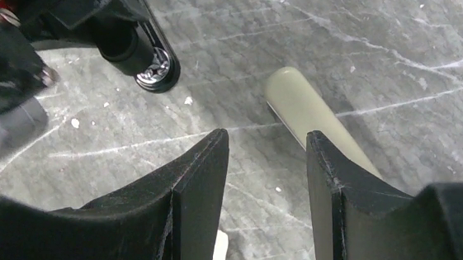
Q1. Are my finger tips less than 40 mm off from the pale cream handle @ (312, 116)?
A1. no

